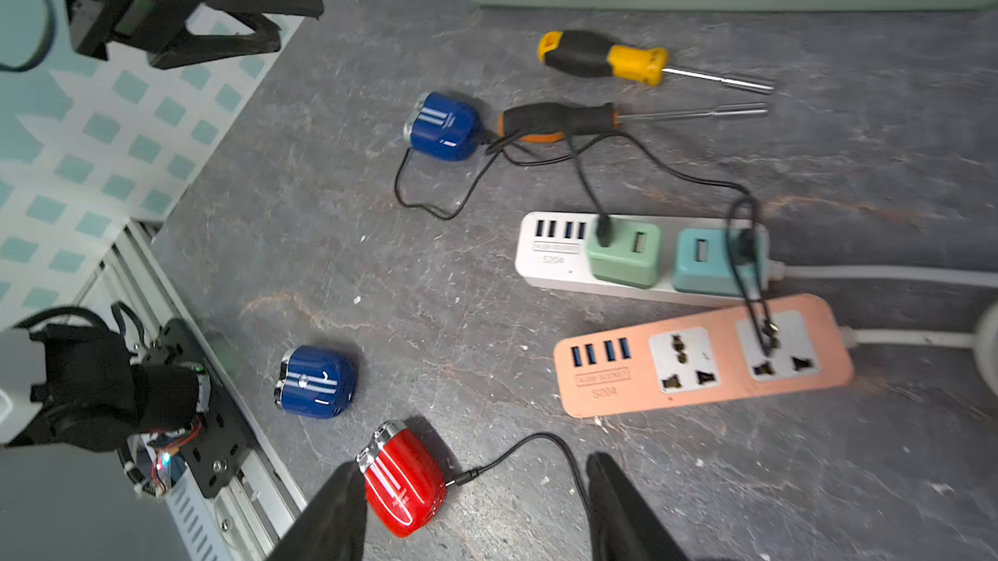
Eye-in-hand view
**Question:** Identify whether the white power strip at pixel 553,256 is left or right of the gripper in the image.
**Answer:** Right.

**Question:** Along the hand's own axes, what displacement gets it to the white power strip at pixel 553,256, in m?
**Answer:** Right: 0.059 metres, down: 0.040 metres, forward: 0.209 metres.

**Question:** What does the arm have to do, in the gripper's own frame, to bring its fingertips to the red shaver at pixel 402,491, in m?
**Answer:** Left: 0.052 metres, down: 0.180 metres, forward: 0.131 metres.

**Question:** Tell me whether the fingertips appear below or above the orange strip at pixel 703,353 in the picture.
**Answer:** Below.

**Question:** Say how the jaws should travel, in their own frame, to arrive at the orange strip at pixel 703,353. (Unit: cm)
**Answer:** Right: 14.0 centimetres, down: 6.7 centimetres, forward: 13.8 centimetres.

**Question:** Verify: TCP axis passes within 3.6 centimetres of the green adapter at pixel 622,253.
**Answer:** No.

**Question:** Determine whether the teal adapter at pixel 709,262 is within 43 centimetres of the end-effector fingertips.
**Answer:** Yes.

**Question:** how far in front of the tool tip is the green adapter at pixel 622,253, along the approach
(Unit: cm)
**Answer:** 15.0 centimetres.

